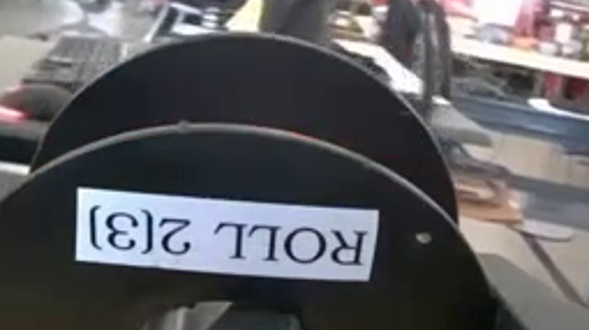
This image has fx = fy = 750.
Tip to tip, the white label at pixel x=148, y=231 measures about four centimetres.
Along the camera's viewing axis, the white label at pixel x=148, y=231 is nine centimetres out.
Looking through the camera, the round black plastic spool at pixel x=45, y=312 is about nine centimetres away.
